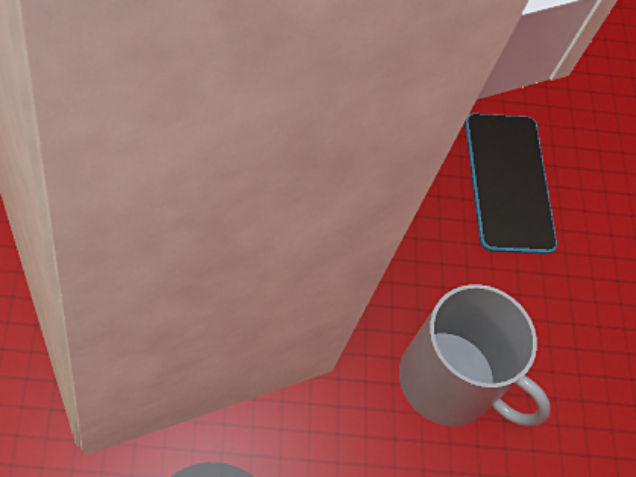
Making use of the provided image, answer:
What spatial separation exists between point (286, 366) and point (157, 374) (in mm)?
140

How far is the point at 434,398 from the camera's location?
2.739ft

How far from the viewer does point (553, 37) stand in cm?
55.2

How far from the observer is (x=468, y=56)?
47.0 cm

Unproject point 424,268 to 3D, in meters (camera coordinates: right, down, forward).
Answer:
(0.097, 0.027, 0.937)

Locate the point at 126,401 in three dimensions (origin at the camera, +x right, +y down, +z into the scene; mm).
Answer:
(-138, 118, 727)

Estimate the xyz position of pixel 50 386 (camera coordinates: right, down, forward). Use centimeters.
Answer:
(-22.1, 12.3, 82.9)

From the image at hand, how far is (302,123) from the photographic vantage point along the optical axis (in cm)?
46.3

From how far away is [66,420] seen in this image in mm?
819

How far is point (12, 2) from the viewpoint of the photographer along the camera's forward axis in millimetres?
326

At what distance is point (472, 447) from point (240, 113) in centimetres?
51.9

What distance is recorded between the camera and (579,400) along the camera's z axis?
2.967 ft

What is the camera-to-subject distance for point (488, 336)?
880mm

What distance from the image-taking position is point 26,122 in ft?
1.276
